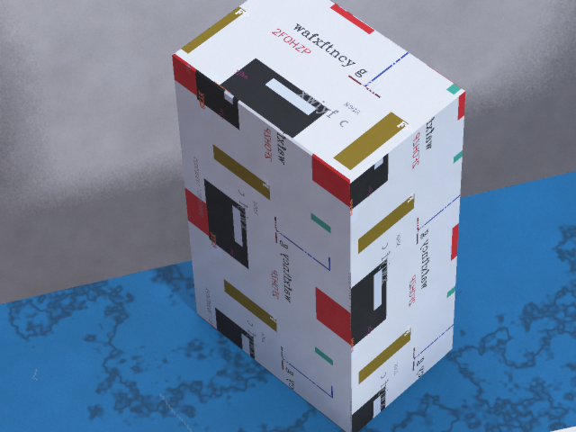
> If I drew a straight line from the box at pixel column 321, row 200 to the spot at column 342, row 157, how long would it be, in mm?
24 millimeters
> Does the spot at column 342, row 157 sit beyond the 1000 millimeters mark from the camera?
no
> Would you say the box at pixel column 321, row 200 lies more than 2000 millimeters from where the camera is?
no
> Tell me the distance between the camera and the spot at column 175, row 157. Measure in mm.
1325 millimeters
